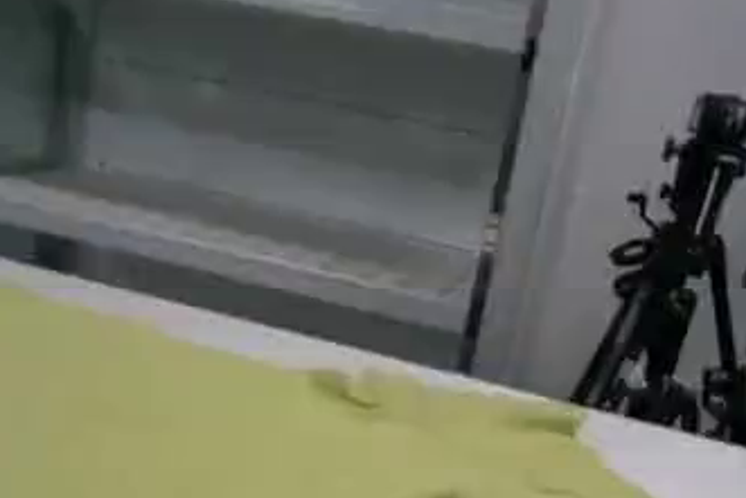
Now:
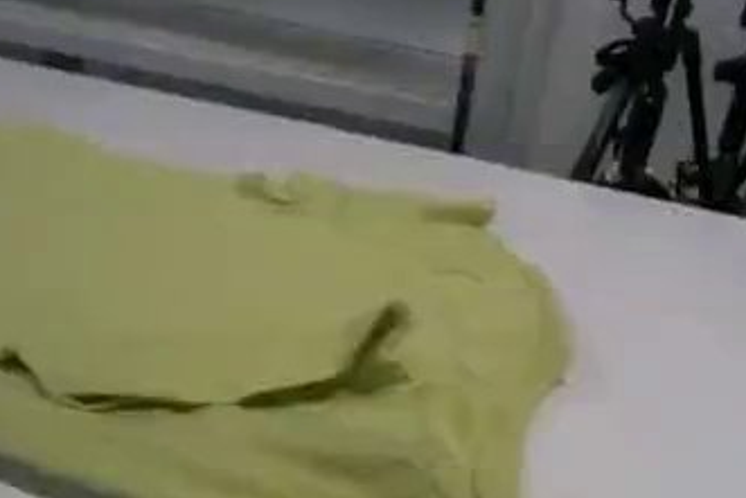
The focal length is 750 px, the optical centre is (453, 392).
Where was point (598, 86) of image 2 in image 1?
[621, 289]
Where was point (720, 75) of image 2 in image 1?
out of view
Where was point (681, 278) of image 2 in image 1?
out of view
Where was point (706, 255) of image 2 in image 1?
out of view
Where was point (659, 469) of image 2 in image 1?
out of view
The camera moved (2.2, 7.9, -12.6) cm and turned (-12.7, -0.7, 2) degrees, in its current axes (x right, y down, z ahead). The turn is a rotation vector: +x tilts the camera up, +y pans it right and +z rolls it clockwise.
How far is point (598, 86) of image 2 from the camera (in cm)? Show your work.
Match in image 1: (621, 289)
Lens distortion: small
Corrected for the turn = (621, 289) rotated by (12.7, 0.7, -2) degrees = (634, 104)
Shift in x = 634 - 598 = 36 px
Pixels from centre = 634 - 453 = 181 px
Depth = (focal length * move right - pixels from centre * move ahead) / shift = (750 * 2.2 - 181 * (-12.6)) / 36 = (1650 - (-2280.6)) / 36 = 3930.6 / 36 = 109.2 cm
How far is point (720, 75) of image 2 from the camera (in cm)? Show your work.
Match in image 1: out of view, so can't triangulate
Depth by eye: about 108.7 cm
